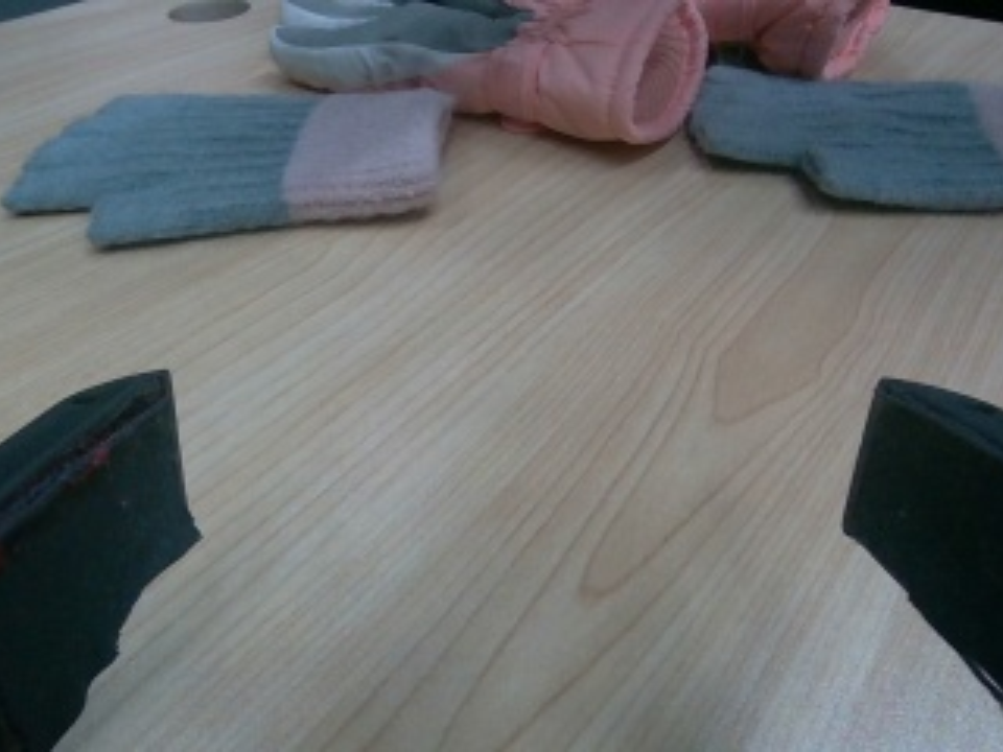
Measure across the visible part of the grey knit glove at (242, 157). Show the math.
Physical span ~ 15.5 cm
Edges: (18, 184), (444, 134)
Apparent span = sqrt((444 - 18)**2 + (184 - 134)**2) = 429 px
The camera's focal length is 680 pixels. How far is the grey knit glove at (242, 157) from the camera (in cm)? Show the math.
Depth = focal length * physical span / apparent span = 680 * 15.5 / 429 = 24.6 cm
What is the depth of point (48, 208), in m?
0.24
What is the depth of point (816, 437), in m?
0.16
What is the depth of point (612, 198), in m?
0.24
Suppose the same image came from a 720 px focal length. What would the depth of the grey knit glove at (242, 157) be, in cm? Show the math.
Depth = focal length * physical span / apparent span = 720 * 15.5 / 429 = 26.0 cm
